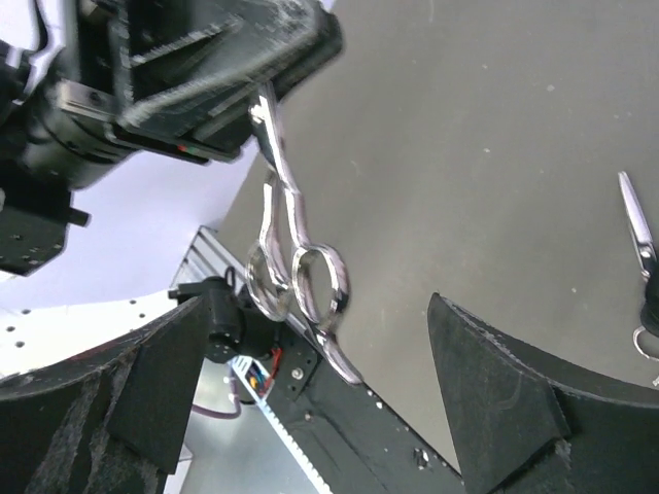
the spot at pixel <534, 225> camera range ... 375 mm.
the spot at pixel <487, 60> distance from lens ... 455 mm.
the spot at pixel <297, 102>/the spot at pixel <102, 336> farther from lens ... The spot at pixel <297, 102>.
range to the spot at pixel <170, 29> ... 164 mm.
nearer to lens (the spot at pixel <50, 205> / the spot at pixel <243, 45>) ... The spot at pixel <243, 45>.
the spot at pixel <487, 60> ↔ the spot at pixel <297, 102> distance ... 329 mm.
